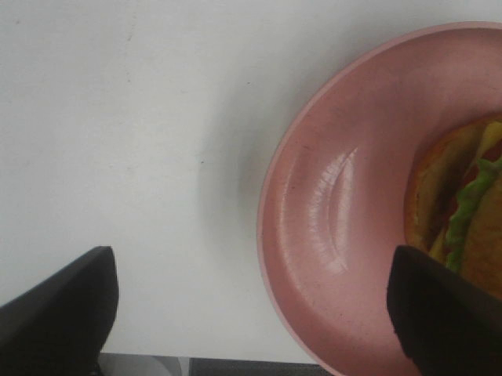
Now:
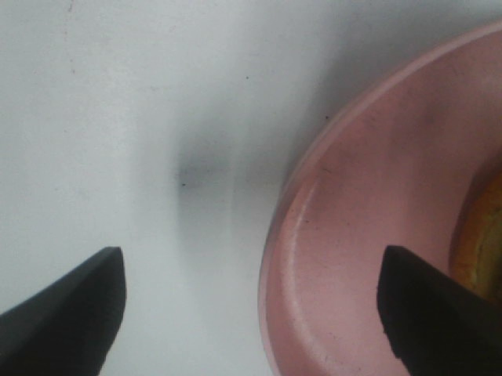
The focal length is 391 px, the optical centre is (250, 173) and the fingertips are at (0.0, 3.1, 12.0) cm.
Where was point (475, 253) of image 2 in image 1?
[415, 200]
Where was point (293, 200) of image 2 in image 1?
[282, 169]
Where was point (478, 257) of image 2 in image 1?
[417, 203]
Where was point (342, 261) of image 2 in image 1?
[321, 219]
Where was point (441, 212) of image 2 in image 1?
[396, 174]
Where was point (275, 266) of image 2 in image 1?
[269, 221]
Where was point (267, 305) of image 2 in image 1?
[264, 255]
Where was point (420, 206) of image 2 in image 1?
[379, 170]
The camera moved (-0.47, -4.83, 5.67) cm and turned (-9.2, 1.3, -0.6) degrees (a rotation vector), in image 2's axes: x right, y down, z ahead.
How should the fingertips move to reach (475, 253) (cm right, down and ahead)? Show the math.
Same point in image 1: (415, 200)
Lens distortion: small
Corrected for the turn = (415, 200) rotated by (9.2, -1.3, 0.6) degrees = (405, 139)
Parallax in y = 139 - 253 = -114 px
Pixels from centre = 139 - 173 = -34 px
Depth = (focal length * move down - pixels from centre * move ahead) / parallax = (391 * (-4.83) - (-34) * 5.67) / (-114) = (-1888.53 - (-192.78)) / (-114) = -1695.75 / (-114) = 14.9 cm
Right of the camera = (x - centre x) * depth / focal length = (475 - 250) * 14.9 / 391 = 8.6 cm
Down from the camera = (y - centre y) * depth / focal length = (253 - 173) * 14.9 / 391 = 3.0 cm
From the fingertips = (right, down, depth) - fingertips = (8.6, 3.0, 14.9) - (0.0, 3.1, 12.0) = (8.6, -0.1, 2.9) cm
Between the fingers? no
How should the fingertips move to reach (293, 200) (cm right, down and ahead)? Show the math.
Same point in image 1: (282, 169)
Lens distortion: small
Corrected for the turn = (282, 169) rotated by (9.2, -1.3, 0.6) degrees = (274, 106)
Parallax in y = 106 - 200 = -94 px
Pixels from centre = 106 - 173 = -67 px
Depth = (focal length * move down - pixels from centre * move ahead) / parallax = (391 * (-4.83) - (-67) * 5.67) / (-94) = (-1888.53 - (-379.89)) / (-94) = -1508.64 / (-94) = 16.0 cm
Right of the camera = (x - centre x) * depth / focal length = (293 - 250) * 16.0 / 391 = 1.8 cm
Down from the camera = (y - centre y) * depth / focal length = (200 - 173) * 16.0 / 391 = 1.1 cm
From the fingertips = (right, down, depth) - fingertips = (1.8, 1.1, 16.0) - (0.0, 3.1, 12.0) = (1.8, -2.0, 4.0) cm
Between the fingers? no
